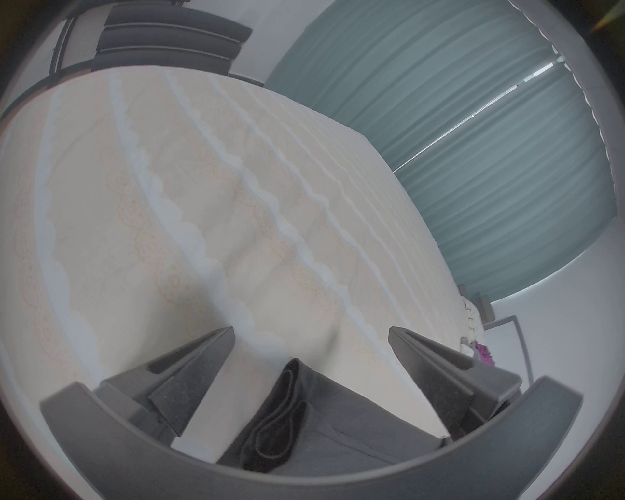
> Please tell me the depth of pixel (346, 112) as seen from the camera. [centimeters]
122.0cm.
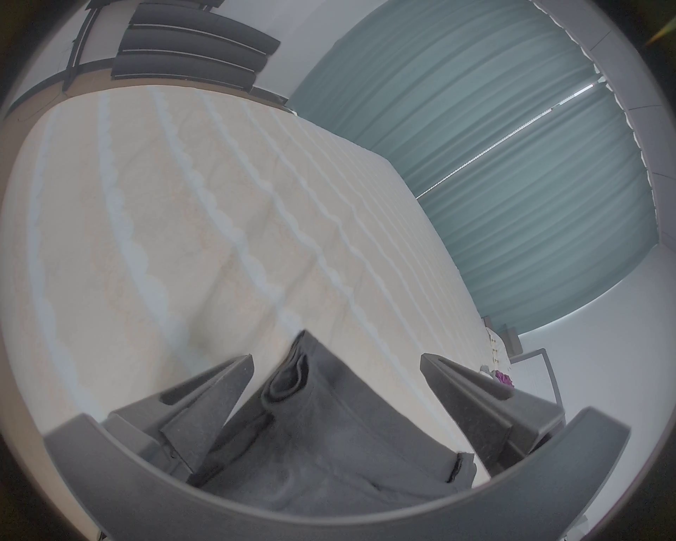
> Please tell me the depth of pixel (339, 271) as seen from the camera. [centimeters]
22.6cm.
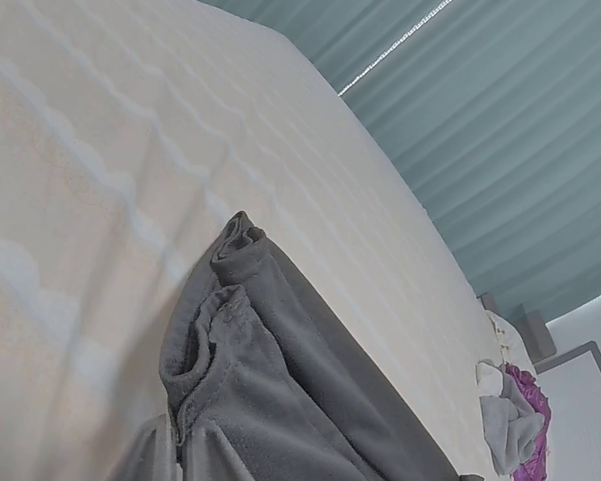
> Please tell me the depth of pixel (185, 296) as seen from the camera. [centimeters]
16.7cm.
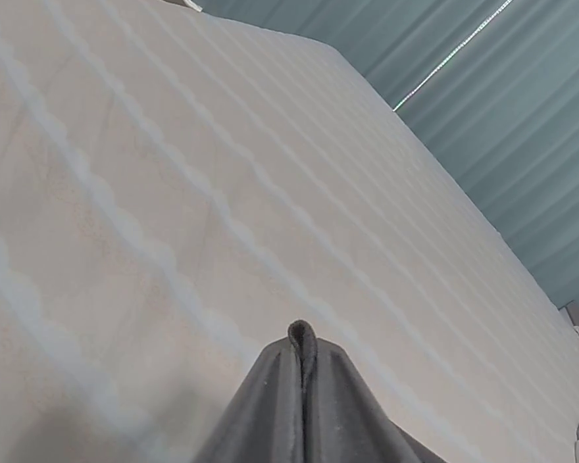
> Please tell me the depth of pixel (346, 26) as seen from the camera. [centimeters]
131.6cm.
